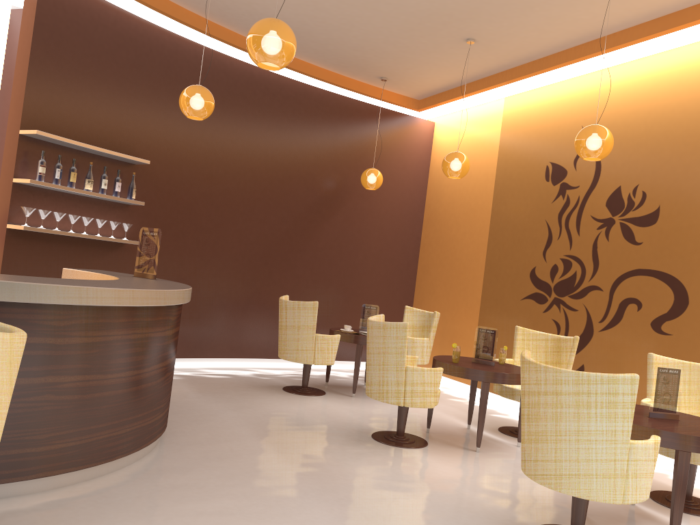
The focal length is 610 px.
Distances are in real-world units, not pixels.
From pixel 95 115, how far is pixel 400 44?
3393mm

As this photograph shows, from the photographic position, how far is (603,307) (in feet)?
20.3

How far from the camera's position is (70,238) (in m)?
6.08

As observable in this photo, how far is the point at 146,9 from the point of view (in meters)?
6.48

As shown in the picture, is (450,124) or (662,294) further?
(450,124)

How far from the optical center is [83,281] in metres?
3.61

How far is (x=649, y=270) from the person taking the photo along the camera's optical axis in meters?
5.80

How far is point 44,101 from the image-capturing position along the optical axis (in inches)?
225

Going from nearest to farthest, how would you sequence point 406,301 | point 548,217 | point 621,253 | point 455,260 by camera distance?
point 621,253, point 548,217, point 455,260, point 406,301

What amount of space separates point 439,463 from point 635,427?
1558mm

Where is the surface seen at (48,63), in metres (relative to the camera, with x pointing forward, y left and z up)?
(5.72, 2.85, 1.87)

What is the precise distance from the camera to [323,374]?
787cm

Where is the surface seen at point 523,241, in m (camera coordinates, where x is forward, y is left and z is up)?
(7.30, -2.09, 0.25)

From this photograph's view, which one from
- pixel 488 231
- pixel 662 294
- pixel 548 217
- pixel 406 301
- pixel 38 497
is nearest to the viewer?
pixel 38 497

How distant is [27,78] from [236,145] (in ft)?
8.25

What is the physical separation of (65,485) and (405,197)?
6.59 m

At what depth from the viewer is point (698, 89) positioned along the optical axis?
5.58 meters

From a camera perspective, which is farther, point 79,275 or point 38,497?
point 79,275

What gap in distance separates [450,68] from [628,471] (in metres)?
5.60

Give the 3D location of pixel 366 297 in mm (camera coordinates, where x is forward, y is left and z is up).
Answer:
(8787, -233, -510)

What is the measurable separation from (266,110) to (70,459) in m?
5.43

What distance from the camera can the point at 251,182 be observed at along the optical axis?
771 centimetres

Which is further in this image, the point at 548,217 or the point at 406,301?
the point at 406,301
